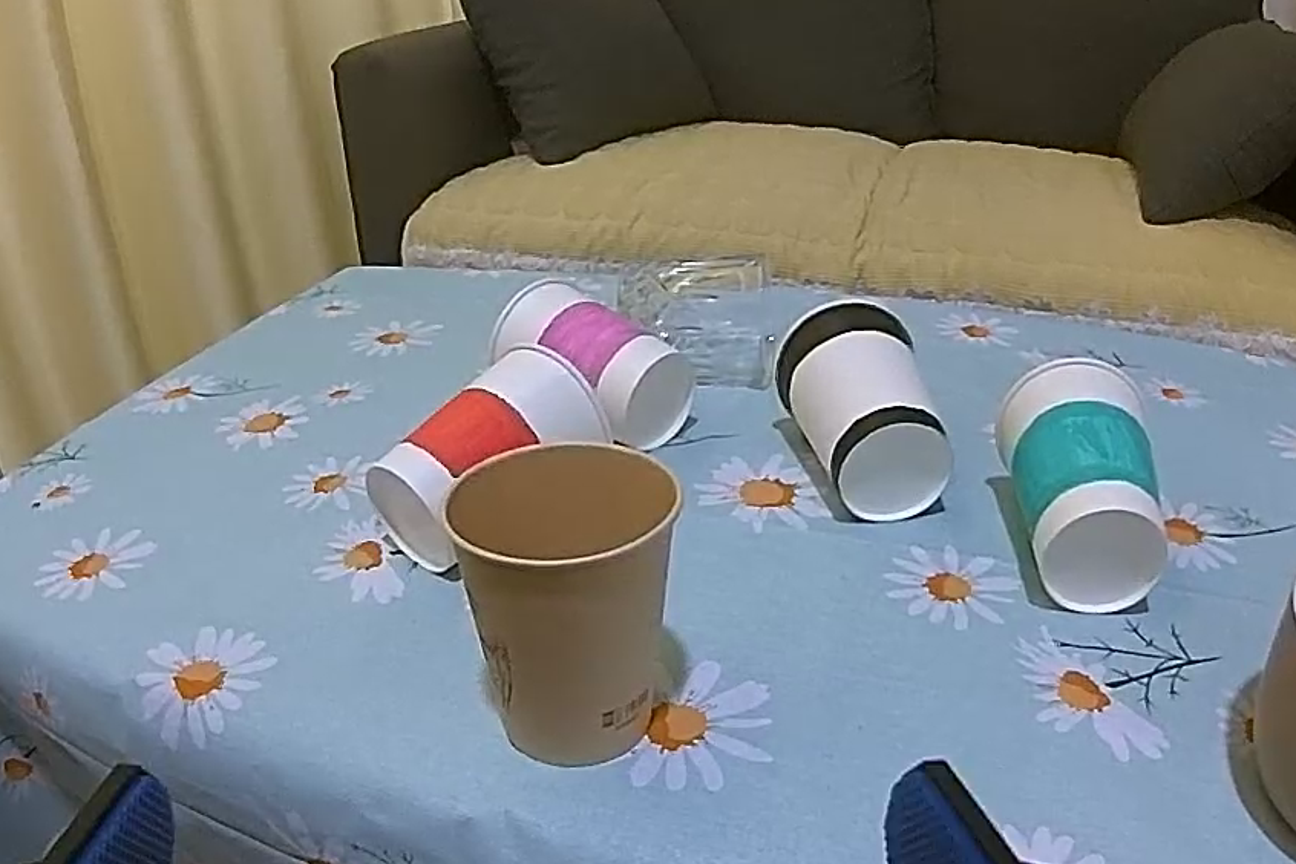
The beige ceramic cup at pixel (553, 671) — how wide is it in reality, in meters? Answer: around 0.055 meters
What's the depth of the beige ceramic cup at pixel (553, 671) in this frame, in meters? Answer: around 0.272 meters
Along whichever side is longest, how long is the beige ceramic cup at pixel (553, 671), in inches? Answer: around 4.0 inches
